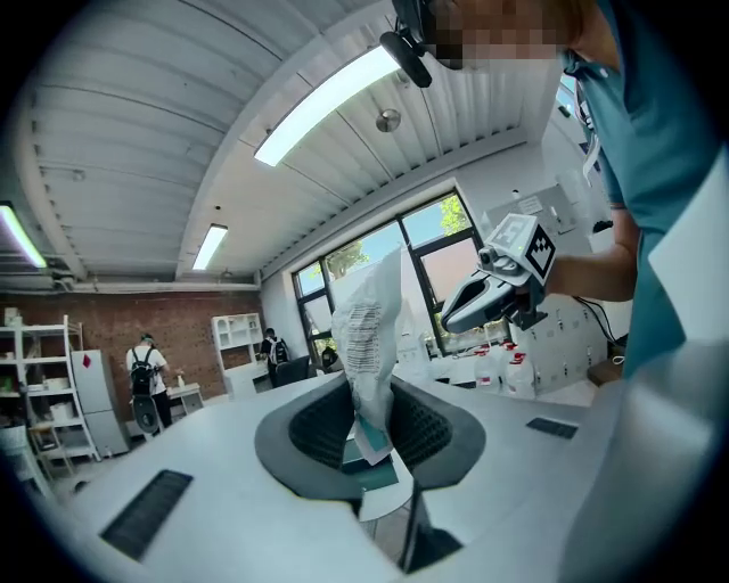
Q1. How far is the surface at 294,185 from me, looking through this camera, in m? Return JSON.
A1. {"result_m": 1.98}

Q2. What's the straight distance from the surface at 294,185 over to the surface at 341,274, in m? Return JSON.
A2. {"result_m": 1.99}

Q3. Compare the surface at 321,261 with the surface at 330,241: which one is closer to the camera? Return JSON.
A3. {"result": "surface at 330,241"}

